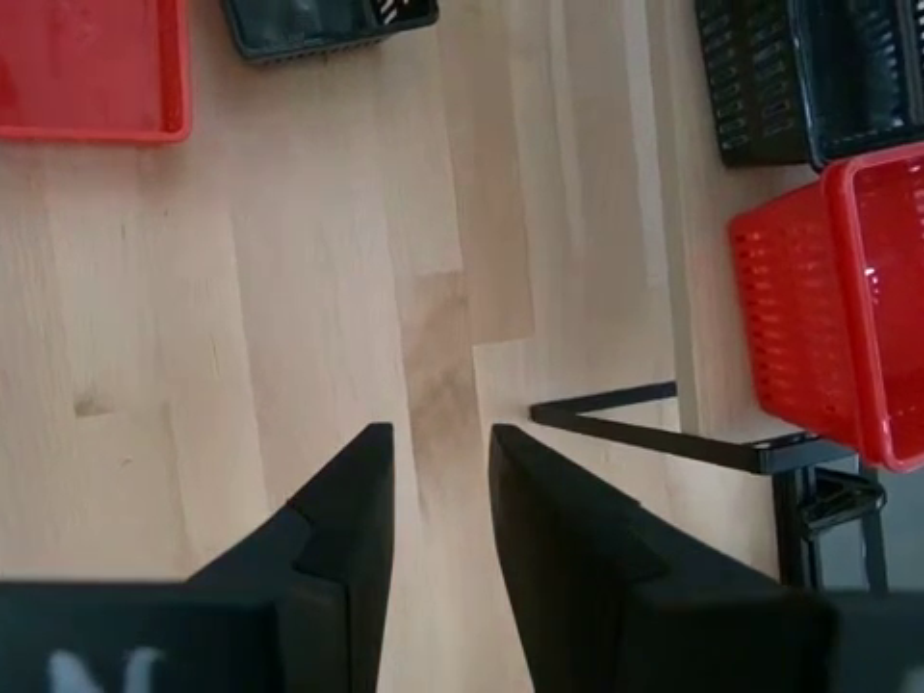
(1) Please estimate how far the black basket at 846,77 lies ahead of the gripper tips along its pointing axis.
(1) 23.1 cm
(2) 12.0 cm
Solution: 1
(2) How far does the hand need to go straight ahead to be even with the red basket at 909,262?
(1) 20.9 cm
(2) 41.7 cm
Solution: 1
(3) How far must the end effector travel sideways and vertically to aim directly at the black basket at 846,77?
(1) right 21.5 cm, then down 7.3 cm
(2) left 21.5 cm, then up 7.3 cm
(3) left 21.5 cm, then down 7.3 cm
(4) right 21.5 cm, then up 7.3 cm
Solution: 4
(4) left shift needed to align gripper with the red basket at 909,262?
(1) Yes
(2) No
Solution: 2
